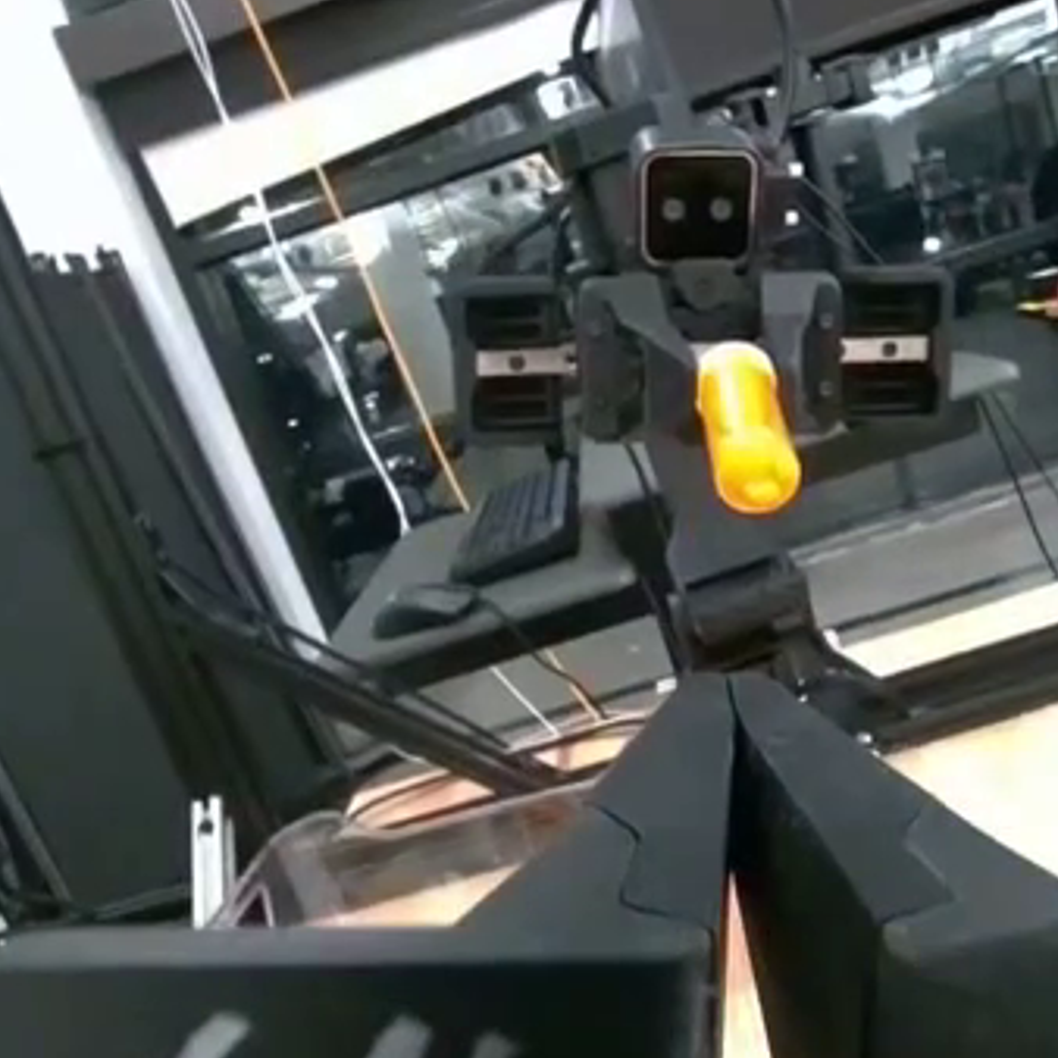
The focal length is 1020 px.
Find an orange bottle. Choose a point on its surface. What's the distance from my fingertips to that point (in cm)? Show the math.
Where the fingertips would meet: at (739, 709), depth ≈ 10.9 cm
Orange bottle: at (755, 464), depth ≈ 30.8 cm
Ahead = object depth − fingertip depth = 30.8 − 10.9 = 19.9 cm
Right of the fingertips ≈ 2.4 cm
Down from the fingertips ≈ -4.0 cm
Straight-line distance = √(ahead² + right² + down²) = √(19.9² + 2.4² + (-4.0)²) = 20.4 cm
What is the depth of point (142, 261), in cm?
341.9
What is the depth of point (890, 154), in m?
3.459
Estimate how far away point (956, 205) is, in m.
3.483
